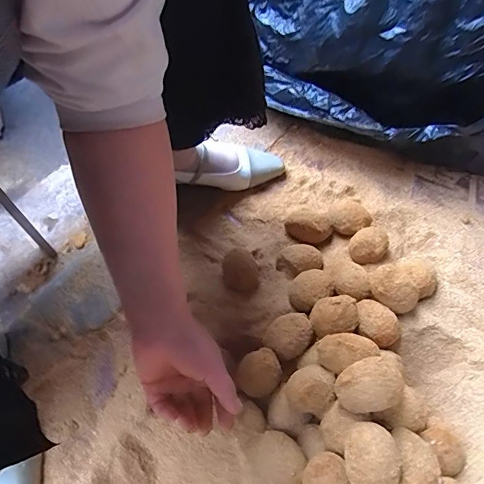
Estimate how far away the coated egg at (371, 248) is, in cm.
54.3
